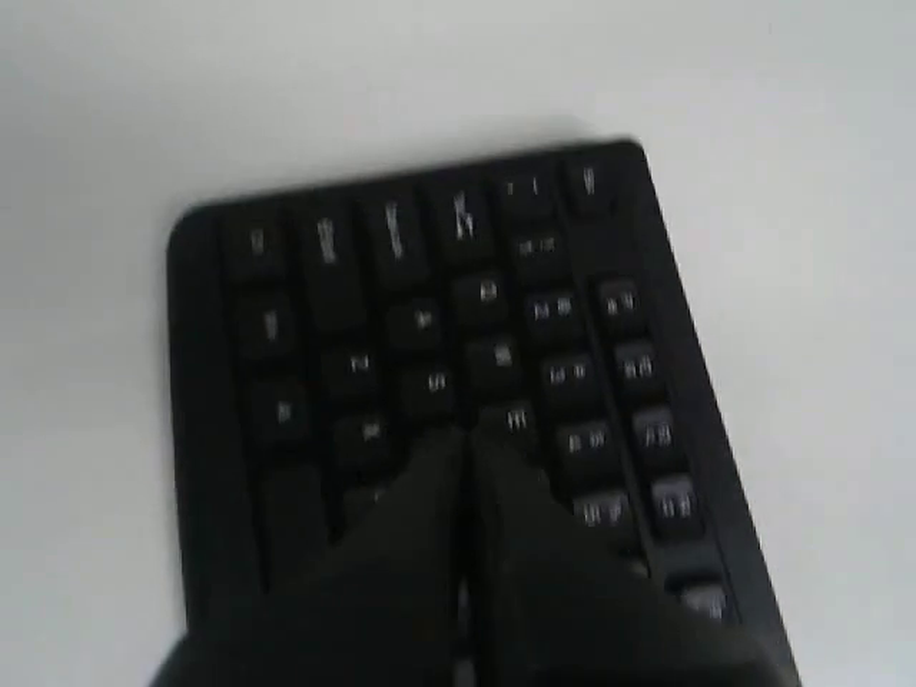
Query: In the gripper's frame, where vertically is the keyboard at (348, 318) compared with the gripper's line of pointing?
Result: 0.7 centimetres up in the wrist view.
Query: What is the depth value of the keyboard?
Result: Looks like 18.8 centimetres.
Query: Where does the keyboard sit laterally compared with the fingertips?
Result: It comes to 3.0 centimetres left.
